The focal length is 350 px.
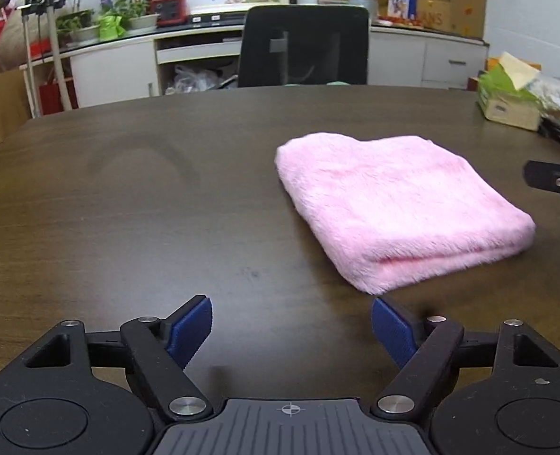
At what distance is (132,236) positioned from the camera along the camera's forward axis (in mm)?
238

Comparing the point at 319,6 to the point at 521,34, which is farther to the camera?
the point at 521,34

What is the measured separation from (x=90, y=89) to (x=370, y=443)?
168.1cm

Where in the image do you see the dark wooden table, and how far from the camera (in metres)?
(119, 205), 0.273 metres

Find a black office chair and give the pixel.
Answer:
[304, 45]

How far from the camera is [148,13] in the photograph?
4.753 ft

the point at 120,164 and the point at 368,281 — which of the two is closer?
the point at 368,281

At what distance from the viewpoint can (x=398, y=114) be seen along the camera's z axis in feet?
1.50

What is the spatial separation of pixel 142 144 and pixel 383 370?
1.139 ft

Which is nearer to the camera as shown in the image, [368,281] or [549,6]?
[368,281]

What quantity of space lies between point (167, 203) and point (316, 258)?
0.432ft

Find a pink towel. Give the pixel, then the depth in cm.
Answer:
[398, 205], 21.5 cm

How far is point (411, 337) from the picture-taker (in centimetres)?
10.3

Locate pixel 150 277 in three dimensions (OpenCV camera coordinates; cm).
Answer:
(-8.0, 3.1, 20.6)

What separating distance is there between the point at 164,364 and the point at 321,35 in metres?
1.15

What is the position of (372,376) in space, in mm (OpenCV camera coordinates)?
(43, 70, 151)

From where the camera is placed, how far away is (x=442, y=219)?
0.20m

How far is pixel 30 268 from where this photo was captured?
0.21 m

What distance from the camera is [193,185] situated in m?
0.30

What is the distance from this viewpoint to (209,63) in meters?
1.50
